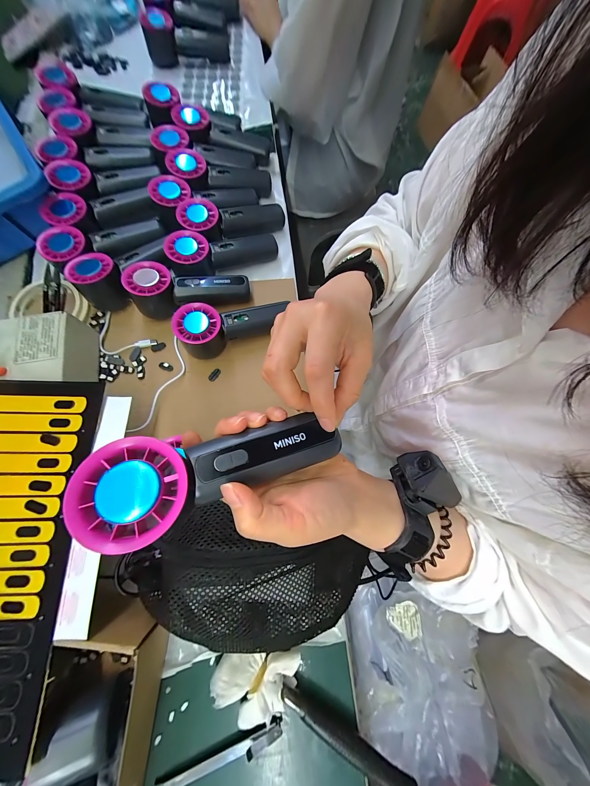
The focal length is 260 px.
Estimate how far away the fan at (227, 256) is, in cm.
38.4
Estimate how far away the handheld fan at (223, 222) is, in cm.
39.5
